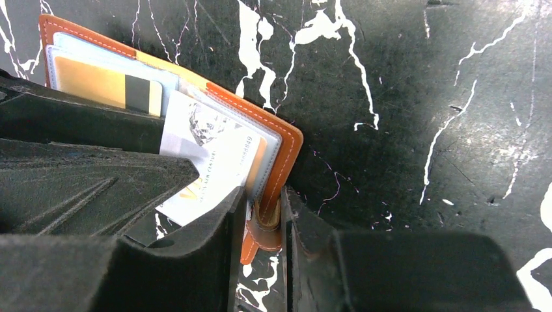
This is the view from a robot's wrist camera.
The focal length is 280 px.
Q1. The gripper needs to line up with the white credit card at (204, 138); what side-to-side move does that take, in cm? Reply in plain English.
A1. About 2.9 cm left.

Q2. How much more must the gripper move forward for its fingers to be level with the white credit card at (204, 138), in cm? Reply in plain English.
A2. Around 2.0 cm to go.

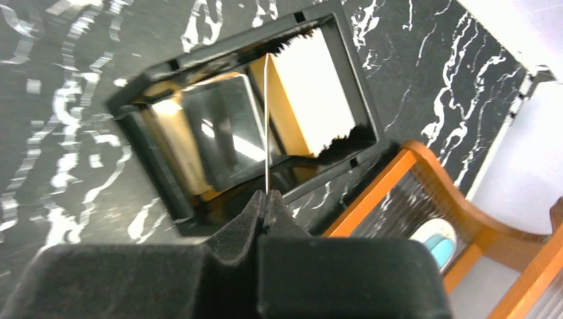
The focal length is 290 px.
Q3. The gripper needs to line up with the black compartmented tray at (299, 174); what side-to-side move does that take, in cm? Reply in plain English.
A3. About 2.3 cm right.

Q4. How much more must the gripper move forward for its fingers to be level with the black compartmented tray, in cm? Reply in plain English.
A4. Around 5.8 cm to go.

